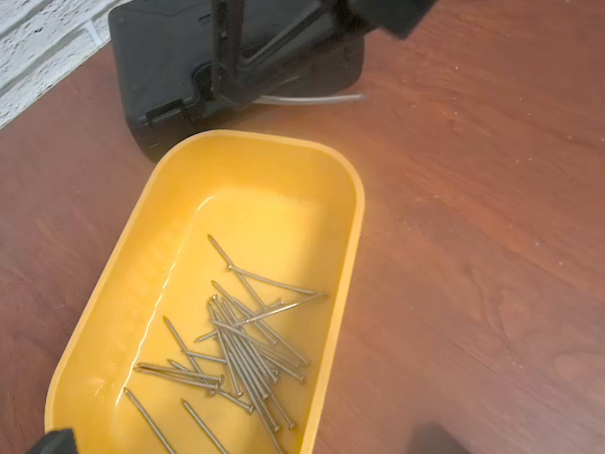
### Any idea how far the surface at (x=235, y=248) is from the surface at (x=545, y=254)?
approximately 0.236 m

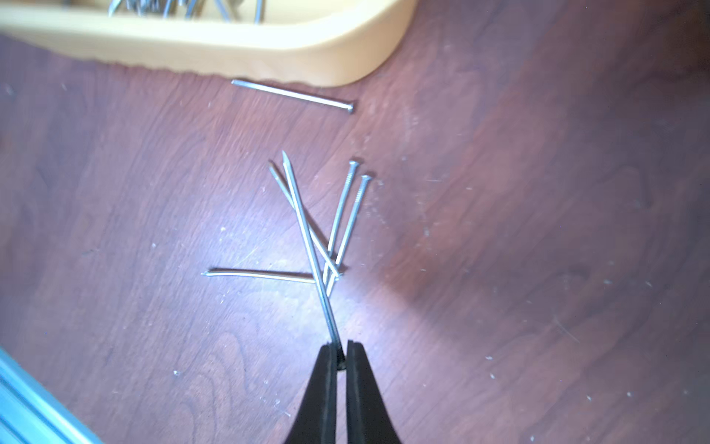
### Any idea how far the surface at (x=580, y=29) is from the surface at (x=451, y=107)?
approximately 0.063 m

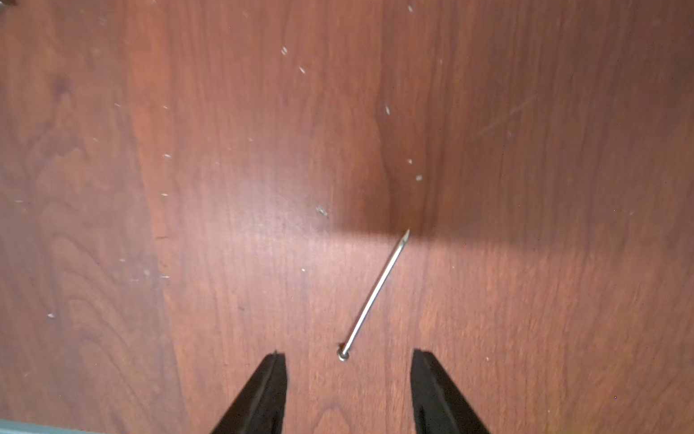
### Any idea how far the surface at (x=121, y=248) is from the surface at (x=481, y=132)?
approximately 0.185 m

